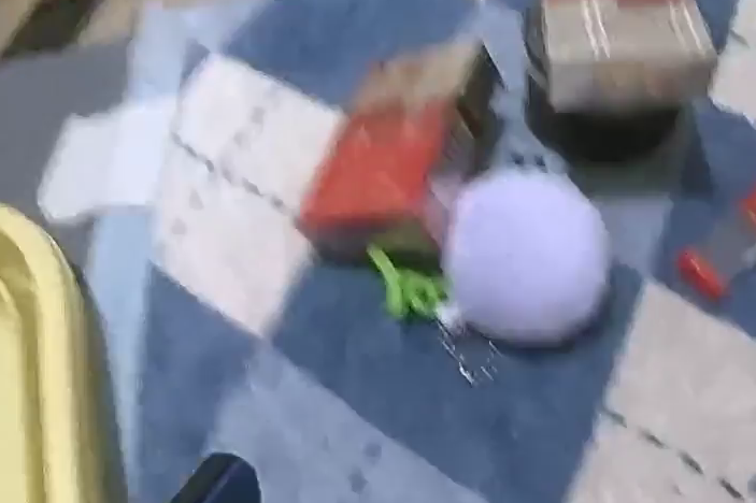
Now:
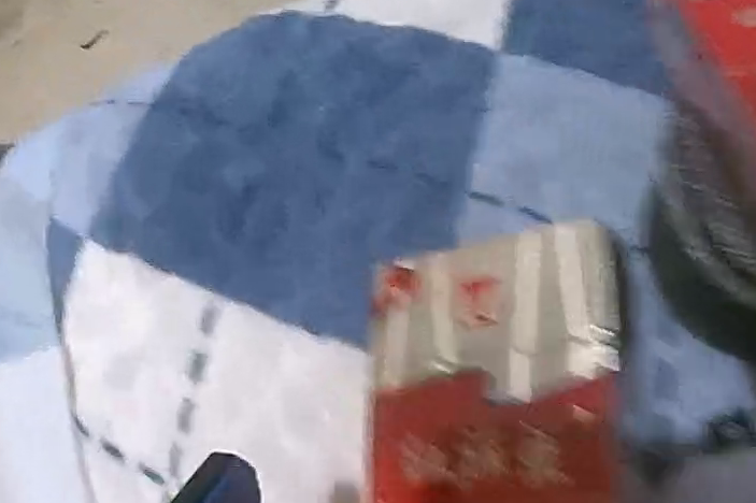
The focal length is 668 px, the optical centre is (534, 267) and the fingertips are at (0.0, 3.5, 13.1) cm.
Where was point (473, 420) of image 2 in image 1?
[390, 119]
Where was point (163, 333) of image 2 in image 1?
[243, 98]
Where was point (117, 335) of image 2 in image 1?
[215, 97]
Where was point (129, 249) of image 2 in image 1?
[238, 59]
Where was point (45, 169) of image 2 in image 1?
[199, 16]
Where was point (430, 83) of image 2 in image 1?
[439, 8]
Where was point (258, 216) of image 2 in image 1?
[319, 53]
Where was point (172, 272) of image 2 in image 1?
[260, 71]
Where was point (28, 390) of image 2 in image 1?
[145, 118]
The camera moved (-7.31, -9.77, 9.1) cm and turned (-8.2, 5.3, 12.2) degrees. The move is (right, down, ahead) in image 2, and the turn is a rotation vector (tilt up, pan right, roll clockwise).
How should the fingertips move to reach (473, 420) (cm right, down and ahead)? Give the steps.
Same point in image 1: (390, 119)
Lens distortion: small
Corrected for the turn = (390, 119) rotated by (8.2, -5.3, -12.2) degrees = (276, 53)
Shift in y = 53 - 420 = -367 px
Pixels from centre = 53 - 267 = -214 px
Depth = (focal length · move down - pixels from centre · move ahead) / shift = (668 · (-9.77) - (-214) · 9.1) / (-367) = (-6526.36 - (-1947.4)) / (-367) = -4578.96 / (-367) = 12.5 cm
Right of the camera = (x - centre x) · depth / focal length = (473 - 534) · 12.5 / 668 = -1.1 cm
Down from the camera = (y - centre y) · depth / focal length = (420 - 267) · 12.5 / 668 = 2.9 cm
From the fingertips = (right, down, depth) - fingertips = (-1.1, 2.9, 12.5) - (0.0, 3.5, 13.1) = (-1.1, -0.6, -0.6) cm
Would the fingertips close on that exact spot? yes
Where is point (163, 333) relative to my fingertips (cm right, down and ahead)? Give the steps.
Same point in image 1: (243, 98)
Lens distortion: too large to triangulate
Depth by eye ≈ 15.3 cm
Right of the camera ≈ -9.6 cm
Down from the camera ≈ 1.7 cm
From the fingertips = (right, down, depth) - fingertips = (-9.6, 1.7, 15.3) - (0.0, 3.5, 13.1) = (-9.6, -1.8, 2.2) cm
Would the fingertips close on that exact spot? no
